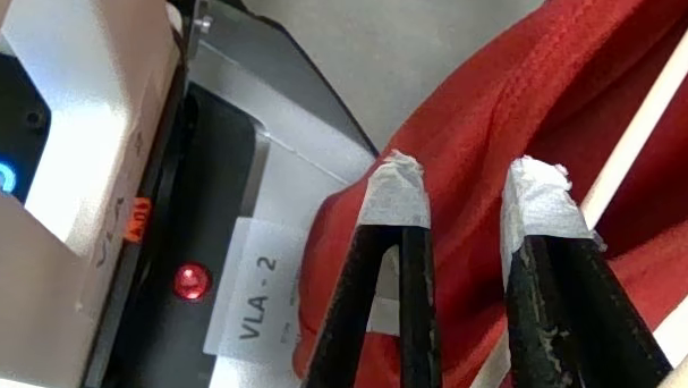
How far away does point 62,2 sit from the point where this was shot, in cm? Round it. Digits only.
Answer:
22
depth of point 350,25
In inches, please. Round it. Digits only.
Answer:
33
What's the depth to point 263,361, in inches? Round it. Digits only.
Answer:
20
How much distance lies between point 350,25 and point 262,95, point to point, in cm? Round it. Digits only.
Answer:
31
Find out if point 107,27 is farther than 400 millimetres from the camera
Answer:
No
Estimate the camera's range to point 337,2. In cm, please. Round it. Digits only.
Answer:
85
